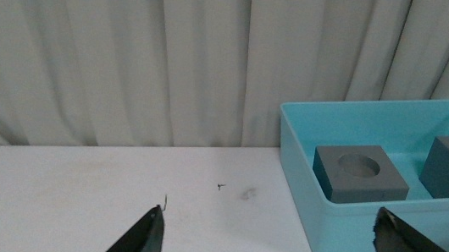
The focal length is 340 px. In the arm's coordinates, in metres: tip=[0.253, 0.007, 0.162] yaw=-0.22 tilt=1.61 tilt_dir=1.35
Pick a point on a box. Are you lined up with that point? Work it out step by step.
Box: pixel (341, 227)
Spot straight below the gripper: below the image
Gap right in the image ≈ 0.114 m
Gap up in the image ≈ 0.185 m
Image right, in the arm's axes = (cos(yaw), sin(yaw)) = (cos(-0.22), sin(-0.22)) = (0.976, -0.218)
Image up, in the arm's axes = (-sin(yaw), cos(yaw)) = (0.218, 0.976)
Move = gap right * image right + gap up * image up = 0.114 * (0.976, -0.218) + 0.185 * (0.218, 0.976) = (0.152, 0.156) m
Goal = tip + move = (0.253, 0.007) + (0.152, 0.156) = (0.405, 0.163) m
Length of the move = sqrt(0.152^2 + 0.156^2) = 0.218 m
Lined up (within 0.02 m)? 0.218 >= 0.02, so no
